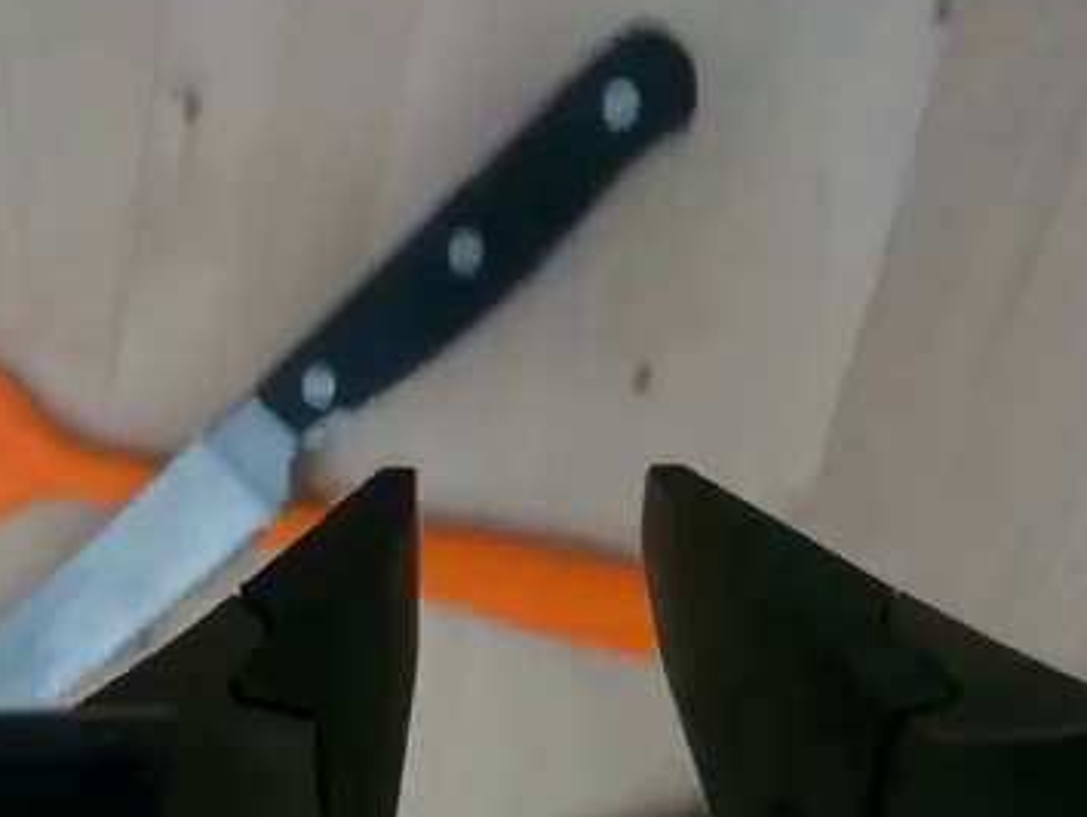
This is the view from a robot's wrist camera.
### What distance is the black riveted knife handle from the camera at?
165 mm

### Would a ruler show the black riveted knife handle as wider than 8.6 mm?
yep

### How long is the black riveted knife handle at its longest point?
94 mm

